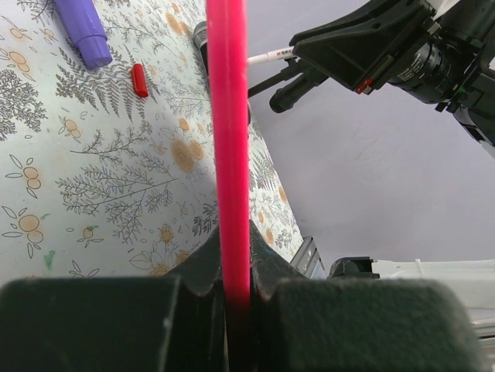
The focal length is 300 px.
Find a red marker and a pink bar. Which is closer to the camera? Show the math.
Red marker: at (138, 71), depth ~ 35.3 cm
Pink bar: at (227, 43), depth ~ 5.0 cm
Depths: 5.0 < 35.3
Answer: pink bar
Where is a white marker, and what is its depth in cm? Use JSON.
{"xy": [282, 53], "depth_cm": 31.7}
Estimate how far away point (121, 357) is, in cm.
3.0
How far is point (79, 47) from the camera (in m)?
0.28
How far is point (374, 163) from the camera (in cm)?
68.9
